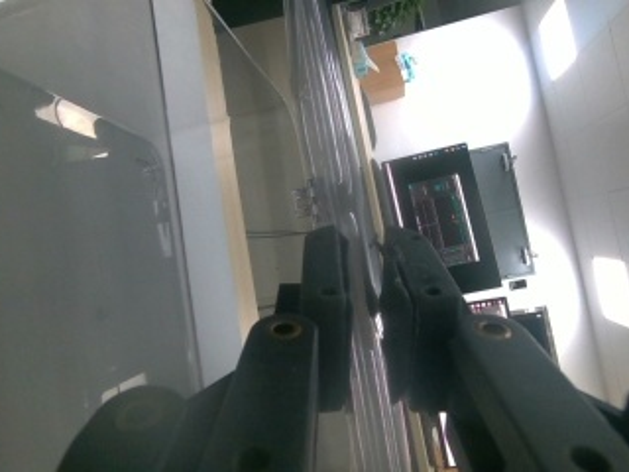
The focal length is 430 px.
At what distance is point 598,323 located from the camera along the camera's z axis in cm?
378.7

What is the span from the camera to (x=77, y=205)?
0.218 m

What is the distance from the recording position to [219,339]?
0.322 meters

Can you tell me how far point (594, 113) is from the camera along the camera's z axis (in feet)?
10.880

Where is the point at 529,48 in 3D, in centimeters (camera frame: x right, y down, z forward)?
(210.1, -183.5, 409.4)

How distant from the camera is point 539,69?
404.7 cm

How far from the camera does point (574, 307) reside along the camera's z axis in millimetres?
3951

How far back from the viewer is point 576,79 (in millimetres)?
3476

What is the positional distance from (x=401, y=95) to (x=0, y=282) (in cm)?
454.0

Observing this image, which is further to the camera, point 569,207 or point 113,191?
point 569,207

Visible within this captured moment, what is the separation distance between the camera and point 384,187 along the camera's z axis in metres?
1.812

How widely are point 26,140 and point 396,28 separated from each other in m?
4.896

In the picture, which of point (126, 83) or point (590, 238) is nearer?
point (126, 83)

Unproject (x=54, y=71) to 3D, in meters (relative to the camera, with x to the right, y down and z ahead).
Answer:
(-0.134, -0.085, 0.222)

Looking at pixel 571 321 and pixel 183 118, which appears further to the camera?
pixel 571 321

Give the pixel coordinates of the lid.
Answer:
(341, 197)

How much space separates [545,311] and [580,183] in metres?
1.226

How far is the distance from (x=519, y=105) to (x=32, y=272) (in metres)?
4.632
